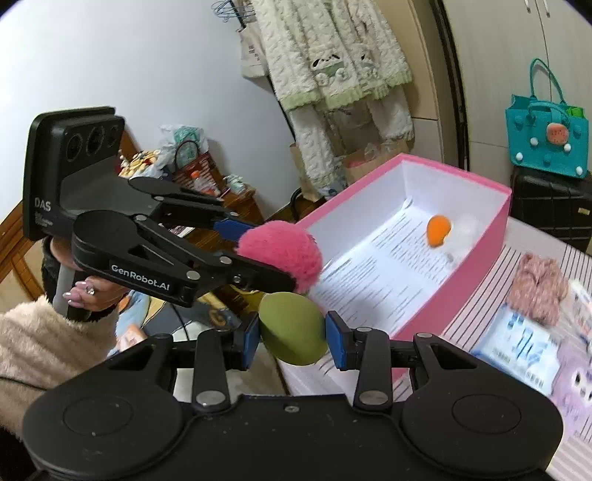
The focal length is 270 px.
Question: For this image, is the camera closer to the surface at 460,215 or not, when compared with the surface at 87,173?
Answer: No

Question: Roughly how much farther back than the surface at 81,404 is the surface at 214,192?
Answer: 1063 mm

Question: Has the surface at 138,48 got more than 500 mm of space between it and the camera?
Answer: Yes

Question: What's the camera's distance to the surface at 119,244?
Answer: 127 mm

